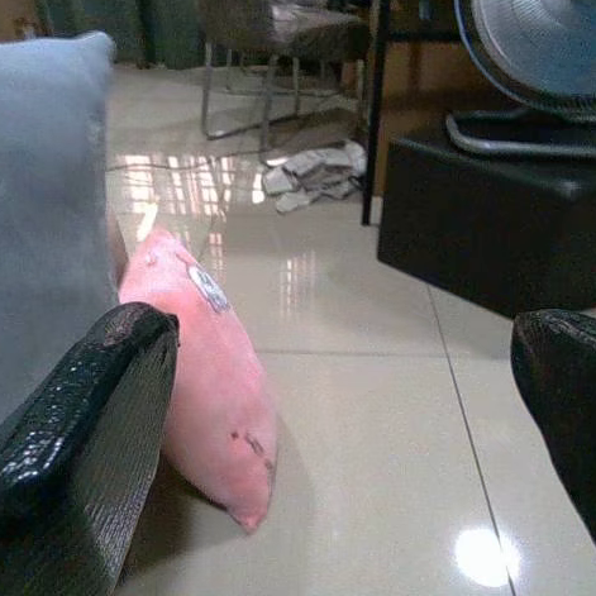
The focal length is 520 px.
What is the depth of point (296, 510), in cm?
72.9
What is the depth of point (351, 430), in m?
0.835
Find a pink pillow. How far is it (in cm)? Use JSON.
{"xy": [208, 370], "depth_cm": 59.2}
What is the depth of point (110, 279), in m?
0.340
